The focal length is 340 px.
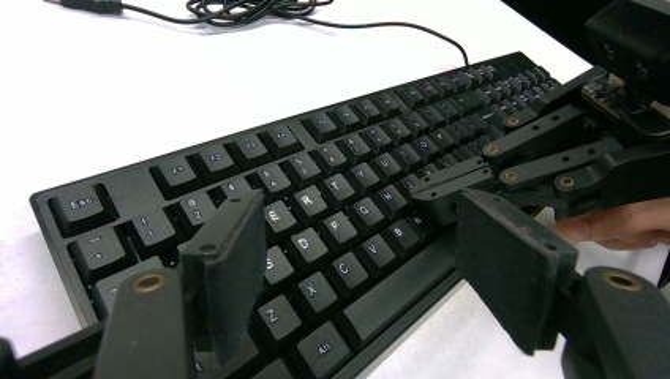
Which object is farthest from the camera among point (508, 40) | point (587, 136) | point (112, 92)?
point (508, 40)

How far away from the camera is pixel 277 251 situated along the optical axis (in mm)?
147

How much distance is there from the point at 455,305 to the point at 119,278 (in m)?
0.16

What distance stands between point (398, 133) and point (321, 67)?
0.321 feet

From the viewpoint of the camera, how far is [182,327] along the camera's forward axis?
56 mm

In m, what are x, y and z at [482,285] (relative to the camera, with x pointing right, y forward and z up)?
(0.038, 0.088, -0.025)

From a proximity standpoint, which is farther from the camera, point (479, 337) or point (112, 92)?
point (112, 92)

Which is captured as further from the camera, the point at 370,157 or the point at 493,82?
the point at 493,82

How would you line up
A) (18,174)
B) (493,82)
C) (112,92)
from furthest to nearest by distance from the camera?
(493,82), (112,92), (18,174)

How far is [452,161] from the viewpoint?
219 millimetres

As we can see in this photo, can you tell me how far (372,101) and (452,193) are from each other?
0.09 m

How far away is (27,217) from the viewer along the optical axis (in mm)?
144

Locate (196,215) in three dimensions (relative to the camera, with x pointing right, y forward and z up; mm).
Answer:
(-58, 144, -11)

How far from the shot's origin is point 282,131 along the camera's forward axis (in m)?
0.19

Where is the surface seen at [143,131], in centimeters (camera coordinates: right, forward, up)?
(-10.5, 18.7, 3.2)

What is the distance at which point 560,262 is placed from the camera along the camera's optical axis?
0.07 m

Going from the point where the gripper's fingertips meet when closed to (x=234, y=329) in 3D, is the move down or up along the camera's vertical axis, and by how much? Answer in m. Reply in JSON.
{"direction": "down", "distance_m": 0.025}

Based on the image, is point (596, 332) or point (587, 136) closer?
point (596, 332)

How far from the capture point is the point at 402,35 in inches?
13.67

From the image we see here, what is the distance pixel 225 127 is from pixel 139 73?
0.07 metres

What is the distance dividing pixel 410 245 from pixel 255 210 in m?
0.10

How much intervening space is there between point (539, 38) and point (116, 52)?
0.50 meters

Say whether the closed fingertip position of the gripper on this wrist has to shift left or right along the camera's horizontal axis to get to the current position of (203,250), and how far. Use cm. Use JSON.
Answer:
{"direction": "left", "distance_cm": 3.7}

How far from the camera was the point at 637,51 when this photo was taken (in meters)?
0.14

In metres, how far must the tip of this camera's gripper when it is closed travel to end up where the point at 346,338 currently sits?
0.06

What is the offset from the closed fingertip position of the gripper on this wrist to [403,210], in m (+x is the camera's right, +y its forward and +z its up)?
(0.028, 0.073, -0.004)

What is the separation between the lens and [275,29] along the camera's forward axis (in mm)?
286
